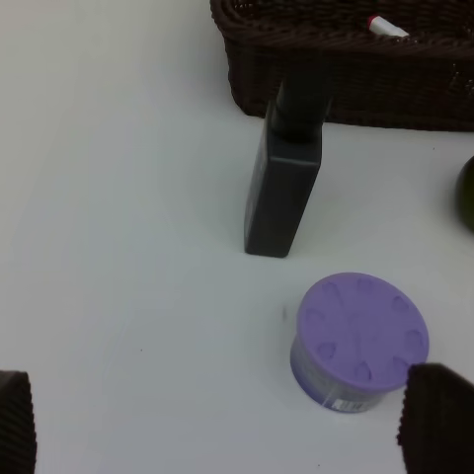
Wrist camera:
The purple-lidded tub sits 35 centimeters from the camera.
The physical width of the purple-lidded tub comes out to 8 centimeters.
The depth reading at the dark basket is 47 centimeters.
